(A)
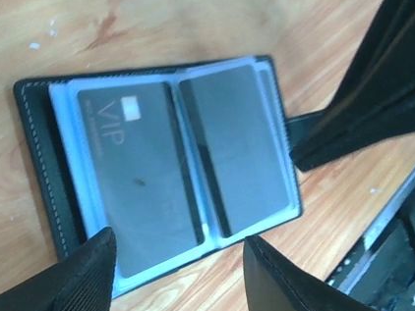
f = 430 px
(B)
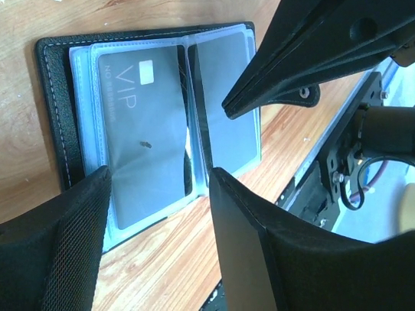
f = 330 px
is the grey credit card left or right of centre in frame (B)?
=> left
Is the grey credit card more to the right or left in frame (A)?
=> left
